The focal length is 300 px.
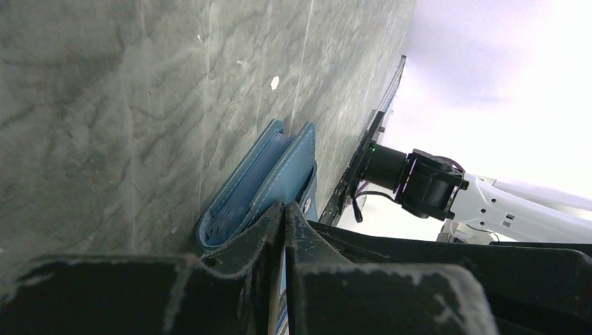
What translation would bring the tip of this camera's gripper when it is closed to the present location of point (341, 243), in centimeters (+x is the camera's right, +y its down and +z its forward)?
(3.0, 2.1, 0.5)

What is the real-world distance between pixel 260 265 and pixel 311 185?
0.101 metres

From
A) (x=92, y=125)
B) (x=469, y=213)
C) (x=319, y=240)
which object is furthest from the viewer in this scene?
(x=469, y=213)

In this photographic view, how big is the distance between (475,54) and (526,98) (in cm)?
13.1

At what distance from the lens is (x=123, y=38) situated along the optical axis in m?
0.065

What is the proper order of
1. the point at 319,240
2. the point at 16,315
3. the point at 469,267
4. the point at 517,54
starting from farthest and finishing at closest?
the point at 517,54, the point at 469,267, the point at 319,240, the point at 16,315

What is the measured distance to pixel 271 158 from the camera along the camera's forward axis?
0.144 meters

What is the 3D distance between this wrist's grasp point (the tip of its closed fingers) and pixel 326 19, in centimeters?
10.4

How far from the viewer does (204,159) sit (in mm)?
107

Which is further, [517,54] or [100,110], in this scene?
[517,54]

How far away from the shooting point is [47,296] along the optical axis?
3.2 centimetres

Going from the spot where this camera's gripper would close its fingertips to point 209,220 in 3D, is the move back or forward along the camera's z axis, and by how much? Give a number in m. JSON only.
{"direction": "back", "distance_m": 0.030}

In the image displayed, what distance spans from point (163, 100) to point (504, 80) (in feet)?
2.232

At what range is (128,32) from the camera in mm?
65

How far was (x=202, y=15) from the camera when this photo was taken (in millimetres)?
83

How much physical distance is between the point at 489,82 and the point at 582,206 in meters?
0.361

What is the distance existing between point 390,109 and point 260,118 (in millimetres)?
607

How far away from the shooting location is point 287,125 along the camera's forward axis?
167 millimetres

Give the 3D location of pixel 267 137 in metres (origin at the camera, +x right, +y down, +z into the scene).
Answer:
(-0.013, -0.015, 0.147)

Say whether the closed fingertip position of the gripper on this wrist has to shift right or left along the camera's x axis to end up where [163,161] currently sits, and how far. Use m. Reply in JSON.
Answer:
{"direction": "left", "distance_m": 0.033}

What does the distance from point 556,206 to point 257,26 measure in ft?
2.791

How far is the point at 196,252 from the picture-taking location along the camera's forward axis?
124 mm

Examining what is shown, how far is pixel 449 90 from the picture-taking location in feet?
2.098

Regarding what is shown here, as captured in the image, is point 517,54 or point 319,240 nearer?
point 319,240

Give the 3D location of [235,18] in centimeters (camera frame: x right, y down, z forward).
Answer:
(-1.9, -4.9, 9.6)

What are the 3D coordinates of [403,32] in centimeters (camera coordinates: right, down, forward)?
(17.2, -21.8, 47.5)

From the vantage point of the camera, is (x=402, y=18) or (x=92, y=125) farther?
(x=402, y=18)
